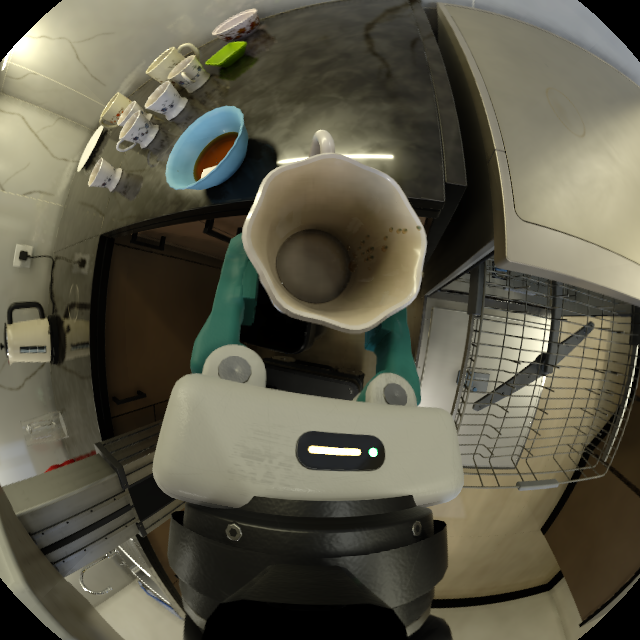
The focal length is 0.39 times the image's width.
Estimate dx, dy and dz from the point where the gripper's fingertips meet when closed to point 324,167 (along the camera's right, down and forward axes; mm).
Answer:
(3, -35, -35)

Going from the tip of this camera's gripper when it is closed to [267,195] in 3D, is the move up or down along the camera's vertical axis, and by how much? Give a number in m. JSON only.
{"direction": "up", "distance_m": 0.019}

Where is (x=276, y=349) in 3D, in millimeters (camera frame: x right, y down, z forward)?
(-147, 100, 824)

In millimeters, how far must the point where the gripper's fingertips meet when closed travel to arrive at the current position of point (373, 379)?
63

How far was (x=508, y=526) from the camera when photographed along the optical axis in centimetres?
78.0

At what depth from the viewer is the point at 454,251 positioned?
0.39 meters

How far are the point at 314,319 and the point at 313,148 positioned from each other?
0.272ft

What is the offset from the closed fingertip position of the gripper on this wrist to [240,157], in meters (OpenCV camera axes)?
(-0.089, -0.158, 0.107)

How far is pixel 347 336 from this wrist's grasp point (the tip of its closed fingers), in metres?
0.97

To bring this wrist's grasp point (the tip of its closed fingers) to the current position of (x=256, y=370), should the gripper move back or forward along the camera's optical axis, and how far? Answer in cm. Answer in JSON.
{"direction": "back", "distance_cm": 5.4}

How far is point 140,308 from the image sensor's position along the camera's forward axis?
0.55 m

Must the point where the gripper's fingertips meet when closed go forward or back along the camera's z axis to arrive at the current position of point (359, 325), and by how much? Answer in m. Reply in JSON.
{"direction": "back", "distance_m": 0.038}

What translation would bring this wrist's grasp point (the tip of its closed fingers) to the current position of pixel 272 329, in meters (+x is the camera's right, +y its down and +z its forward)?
(-0.191, 0.064, 0.867)

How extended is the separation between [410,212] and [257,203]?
0.194 feet

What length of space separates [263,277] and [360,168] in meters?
0.06

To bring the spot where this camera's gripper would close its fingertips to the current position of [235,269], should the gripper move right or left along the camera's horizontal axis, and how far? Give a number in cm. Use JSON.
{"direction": "left", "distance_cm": 3.2}

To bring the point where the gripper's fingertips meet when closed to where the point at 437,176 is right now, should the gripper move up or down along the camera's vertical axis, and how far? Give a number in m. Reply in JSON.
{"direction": "up", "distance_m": 0.109}

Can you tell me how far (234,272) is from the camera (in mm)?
91

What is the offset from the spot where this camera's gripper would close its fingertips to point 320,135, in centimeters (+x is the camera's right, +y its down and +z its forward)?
(0.1, -5.2, -3.6)

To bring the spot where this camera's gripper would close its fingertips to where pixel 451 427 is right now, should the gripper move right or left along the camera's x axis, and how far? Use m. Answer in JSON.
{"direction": "right", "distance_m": 0.036}
